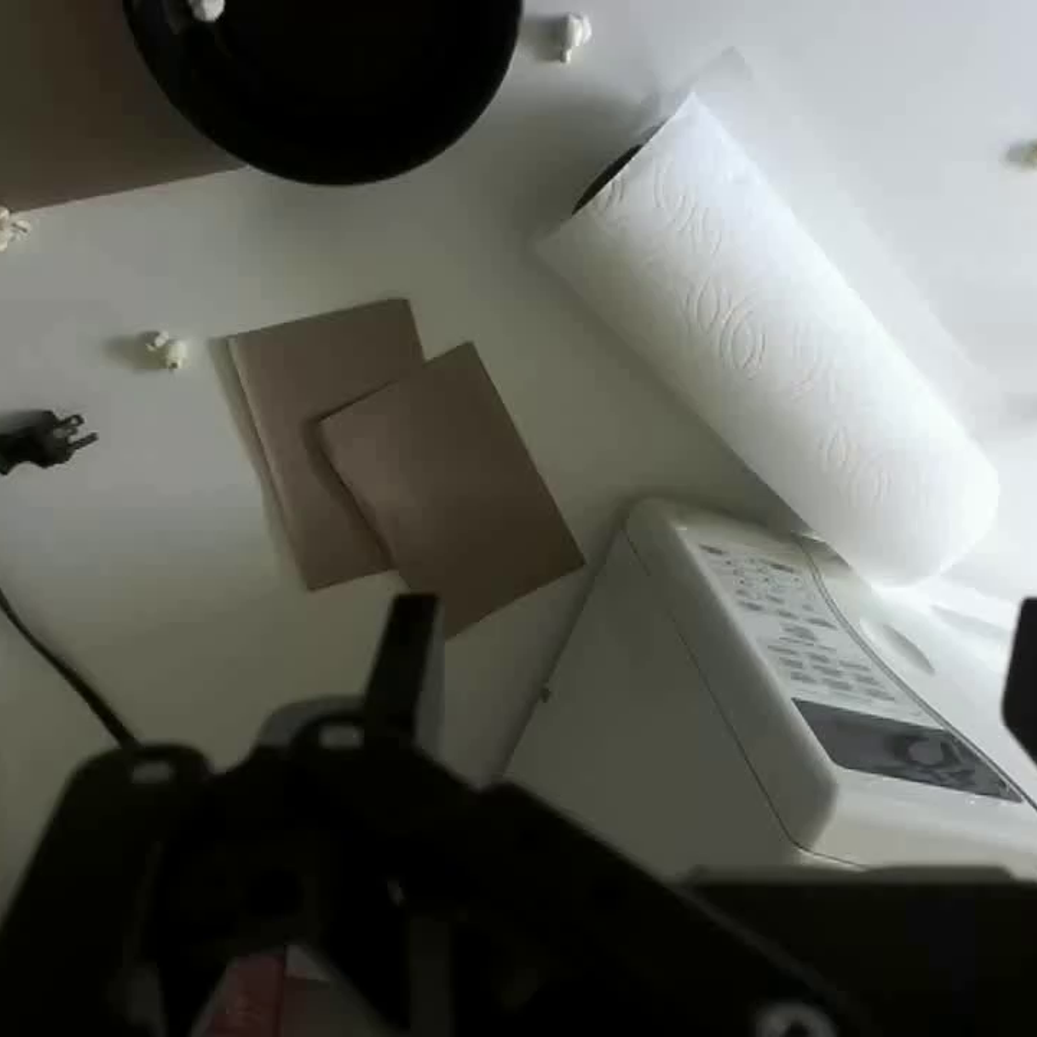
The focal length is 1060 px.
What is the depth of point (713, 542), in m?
0.594
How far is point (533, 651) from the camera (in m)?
0.687
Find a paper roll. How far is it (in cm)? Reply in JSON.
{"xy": [690, 257], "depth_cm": 51.5}
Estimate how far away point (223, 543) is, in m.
0.635
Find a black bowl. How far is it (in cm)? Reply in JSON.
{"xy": [331, 88], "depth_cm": 53.7}
